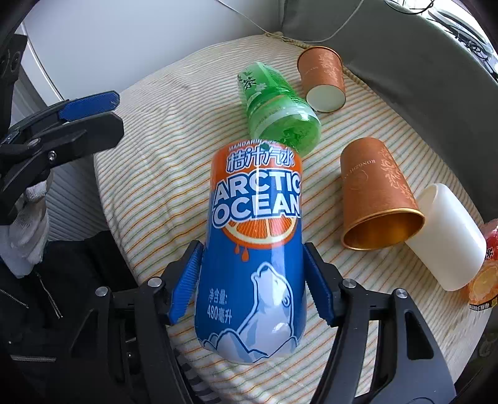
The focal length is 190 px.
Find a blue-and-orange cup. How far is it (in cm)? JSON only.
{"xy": [255, 249], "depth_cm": 8.8}
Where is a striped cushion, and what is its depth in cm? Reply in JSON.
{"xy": [162, 149], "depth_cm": 20.2}
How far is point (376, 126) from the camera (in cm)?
21.3
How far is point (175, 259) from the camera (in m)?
0.147
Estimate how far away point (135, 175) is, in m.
0.189
